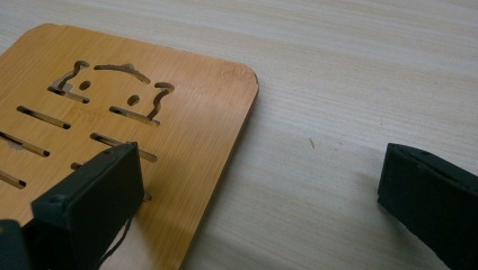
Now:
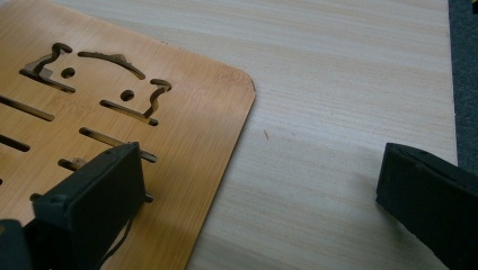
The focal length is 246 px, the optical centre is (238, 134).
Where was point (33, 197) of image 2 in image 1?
hidden
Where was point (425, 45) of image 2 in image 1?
out of view
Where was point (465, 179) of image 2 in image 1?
on the gripper
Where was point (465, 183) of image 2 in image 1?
on the gripper
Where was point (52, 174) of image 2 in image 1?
hidden
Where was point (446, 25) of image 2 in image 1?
out of view
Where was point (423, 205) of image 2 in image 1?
on the gripper
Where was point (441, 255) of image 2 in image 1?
on the gripper
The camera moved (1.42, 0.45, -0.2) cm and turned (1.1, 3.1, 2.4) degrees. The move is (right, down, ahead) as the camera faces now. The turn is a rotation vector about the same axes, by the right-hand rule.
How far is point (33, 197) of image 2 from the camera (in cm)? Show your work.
Match in image 1: hidden, so can't triangulate
Depth ≈ 8.3 cm
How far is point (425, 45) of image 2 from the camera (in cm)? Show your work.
Match in image 1: out of view, so can't triangulate
Depth ≈ 13.0 cm
